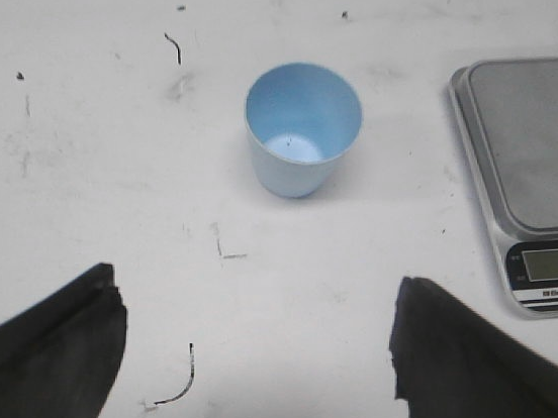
**How far from the camera would you say the point at (161, 50) is? Report lengths in cm. Just the number.**
41.6

**How far from the camera would you say the point at (387, 332) is? Report lengths in cm. Just the number.**
34.7

**How far from the camera would you say the point at (452, 64) is? Report lengths in cm. Just the number.**
43.5

